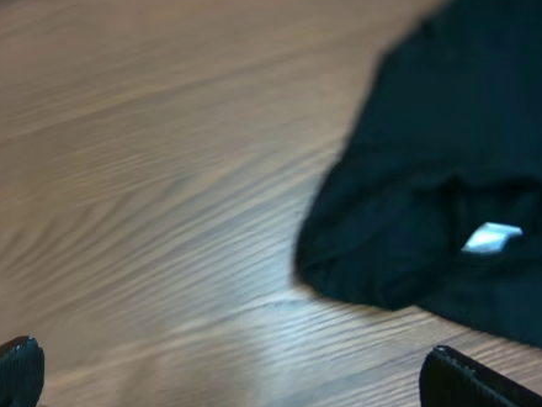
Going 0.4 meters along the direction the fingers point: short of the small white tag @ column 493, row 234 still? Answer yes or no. No
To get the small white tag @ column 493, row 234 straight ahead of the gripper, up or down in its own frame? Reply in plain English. For pointing at the small white tag @ column 493, row 234, the required vertical shift in the gripper's frame is down.
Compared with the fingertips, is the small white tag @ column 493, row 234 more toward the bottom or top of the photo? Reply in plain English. The small white tag @ column 493, row 234 is nearer the top of the photo than the fingertips.
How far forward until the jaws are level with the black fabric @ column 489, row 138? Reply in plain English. In the gripper's forward direction, the gap from the tips to the black fabric @ column 489, row 138 measures 0.276 meters.
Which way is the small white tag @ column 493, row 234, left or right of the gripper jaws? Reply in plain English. Relative to my fingers, the small white tag @ column 493, row 234 is on my right.
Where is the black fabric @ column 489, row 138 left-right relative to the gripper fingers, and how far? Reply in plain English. The off-center distance of the black fabric @ column 489, row 138 from the gripper centerline is 0.225 meters to the right.
